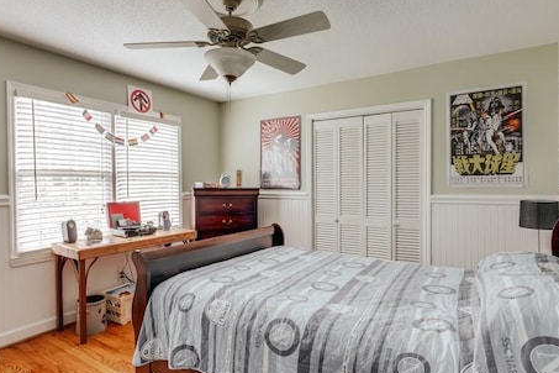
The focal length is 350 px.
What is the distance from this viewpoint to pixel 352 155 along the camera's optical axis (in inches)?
163

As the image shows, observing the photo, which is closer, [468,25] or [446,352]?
[446,352]

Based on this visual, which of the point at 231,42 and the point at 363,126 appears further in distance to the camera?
the point at 363,126

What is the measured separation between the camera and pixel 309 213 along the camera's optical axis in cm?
439

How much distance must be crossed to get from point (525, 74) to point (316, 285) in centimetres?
284

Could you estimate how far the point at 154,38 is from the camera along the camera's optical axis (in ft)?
9.38

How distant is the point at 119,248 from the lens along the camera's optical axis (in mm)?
3030

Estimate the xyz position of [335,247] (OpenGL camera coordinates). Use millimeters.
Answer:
(665, -751, -4245)

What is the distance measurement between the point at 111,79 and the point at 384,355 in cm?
361

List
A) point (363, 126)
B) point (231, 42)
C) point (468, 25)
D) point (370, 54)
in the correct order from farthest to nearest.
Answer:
point (363, 126) → point (370, 54) → point (468, 25) → point (231, 42)

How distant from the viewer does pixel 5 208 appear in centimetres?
275

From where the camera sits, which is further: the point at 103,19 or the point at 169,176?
the point at 169,176

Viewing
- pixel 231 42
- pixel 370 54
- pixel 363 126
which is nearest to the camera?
pixel 231 42

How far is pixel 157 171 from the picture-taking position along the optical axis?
4.11 meters

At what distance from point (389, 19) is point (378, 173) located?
1739mm

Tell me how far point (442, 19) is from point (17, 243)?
3785mm

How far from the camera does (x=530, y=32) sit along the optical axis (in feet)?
9.81

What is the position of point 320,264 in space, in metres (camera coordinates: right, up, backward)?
(0.29, -0.57, -2.50)

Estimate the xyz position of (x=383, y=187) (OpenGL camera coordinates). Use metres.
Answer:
(1.14, -0.02, -3.97)

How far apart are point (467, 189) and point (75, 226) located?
12.2 ft

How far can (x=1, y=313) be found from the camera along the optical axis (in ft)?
8.79

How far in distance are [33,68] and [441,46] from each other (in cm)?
353

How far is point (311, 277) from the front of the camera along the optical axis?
2164mm
